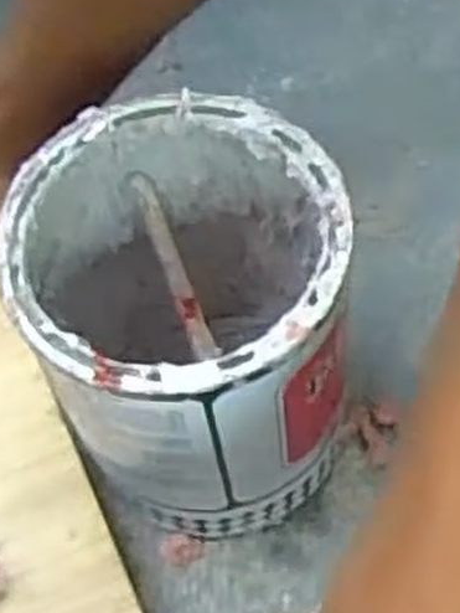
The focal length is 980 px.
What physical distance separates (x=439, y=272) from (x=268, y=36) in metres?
0.266

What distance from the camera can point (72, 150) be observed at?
19.56 inches

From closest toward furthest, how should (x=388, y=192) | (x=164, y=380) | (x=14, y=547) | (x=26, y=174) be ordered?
(x=164, y=380)
(x=26, y=174)
(x=14, y=547)
(x=388, y=192)

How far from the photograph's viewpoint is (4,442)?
0.604m

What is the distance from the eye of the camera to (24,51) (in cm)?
61.5

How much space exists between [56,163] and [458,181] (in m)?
0.358

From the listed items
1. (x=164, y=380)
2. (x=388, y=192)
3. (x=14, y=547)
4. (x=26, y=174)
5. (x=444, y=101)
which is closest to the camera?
(x=164, y=380)

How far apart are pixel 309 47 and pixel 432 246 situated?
0.735 feet

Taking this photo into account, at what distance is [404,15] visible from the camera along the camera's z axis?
0.864 metres

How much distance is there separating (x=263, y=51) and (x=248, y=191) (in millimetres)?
296

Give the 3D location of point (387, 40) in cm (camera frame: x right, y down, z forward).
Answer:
(13.5, -22.6, 84.7)

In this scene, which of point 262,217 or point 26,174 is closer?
point 26,174

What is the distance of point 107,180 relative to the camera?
1.778 feet

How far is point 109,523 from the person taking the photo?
1.911 ft

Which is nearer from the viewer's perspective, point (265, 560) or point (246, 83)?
point (265, 560)

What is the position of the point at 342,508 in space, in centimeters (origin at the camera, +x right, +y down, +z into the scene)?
(7.1, 12.6, 60.4)

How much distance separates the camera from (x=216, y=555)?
592mm

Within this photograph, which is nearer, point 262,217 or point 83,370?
point 83,370

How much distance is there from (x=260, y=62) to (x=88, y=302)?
294 millimetres

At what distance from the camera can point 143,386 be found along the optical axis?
0.425 metres

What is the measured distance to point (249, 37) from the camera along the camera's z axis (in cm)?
81.8

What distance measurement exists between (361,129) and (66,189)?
0.327m

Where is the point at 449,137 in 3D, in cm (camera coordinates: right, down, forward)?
(17.3, -13.3, 77.5)
